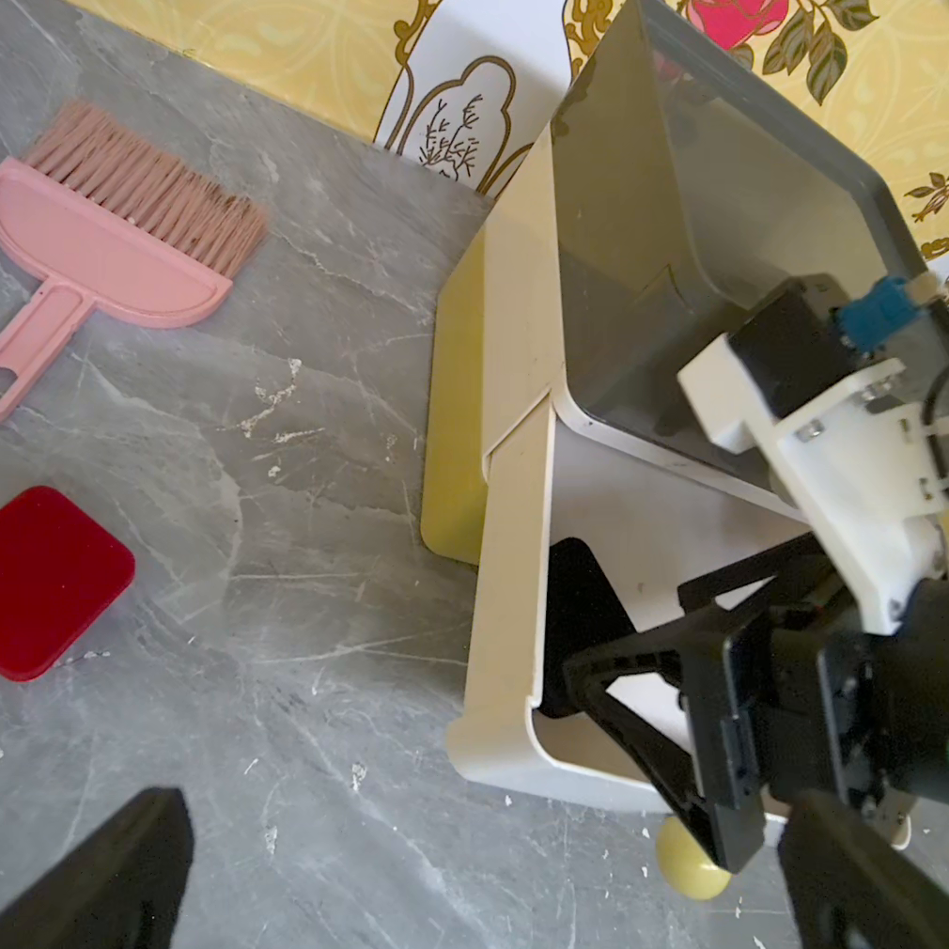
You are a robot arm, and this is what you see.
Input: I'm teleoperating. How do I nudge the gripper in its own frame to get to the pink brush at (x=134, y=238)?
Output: left by 18.8 centimetres, up by 3.8 centimetres, forward by 30.2 centimetres
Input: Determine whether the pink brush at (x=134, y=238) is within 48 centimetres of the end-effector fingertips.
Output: yes
